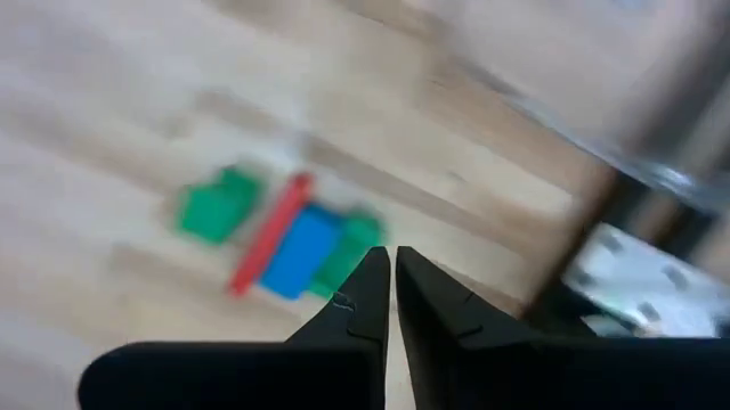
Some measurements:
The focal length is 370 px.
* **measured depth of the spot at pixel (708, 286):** 0.245 meters.
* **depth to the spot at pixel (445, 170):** 0.255 meters.
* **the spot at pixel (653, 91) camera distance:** 0.234 meters.
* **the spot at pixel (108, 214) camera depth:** 0.278 meters.
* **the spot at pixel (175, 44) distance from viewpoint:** 0.245 meters.
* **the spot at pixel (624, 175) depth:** 0.247 meters.
